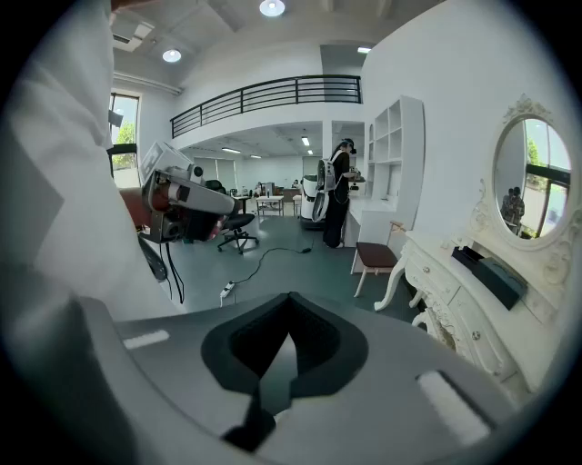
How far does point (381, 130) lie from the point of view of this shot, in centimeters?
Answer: approx. 138 centimeters
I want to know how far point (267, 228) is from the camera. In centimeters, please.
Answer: approx. 285 centimeters
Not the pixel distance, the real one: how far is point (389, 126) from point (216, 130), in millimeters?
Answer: approx. 3933 millimeters
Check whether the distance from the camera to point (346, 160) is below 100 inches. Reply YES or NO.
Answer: YES
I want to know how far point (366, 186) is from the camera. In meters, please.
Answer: approx. 1.98 meters
